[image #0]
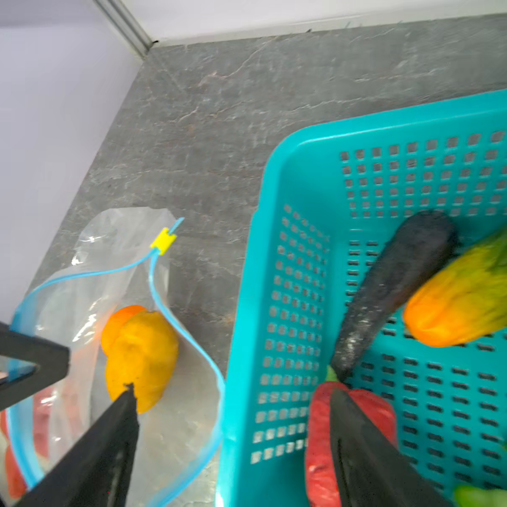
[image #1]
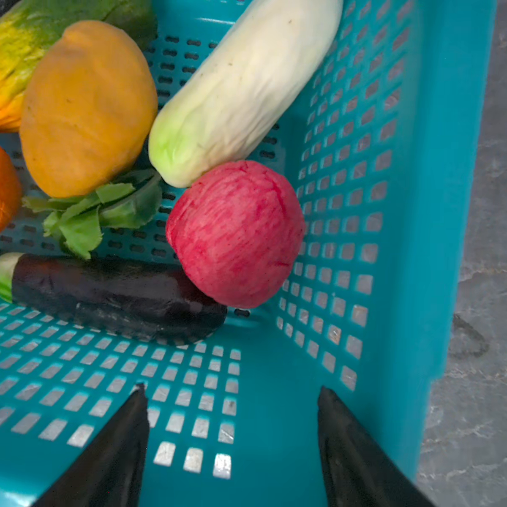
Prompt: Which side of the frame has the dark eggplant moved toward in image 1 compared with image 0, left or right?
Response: left

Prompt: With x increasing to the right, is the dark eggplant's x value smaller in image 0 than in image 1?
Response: no

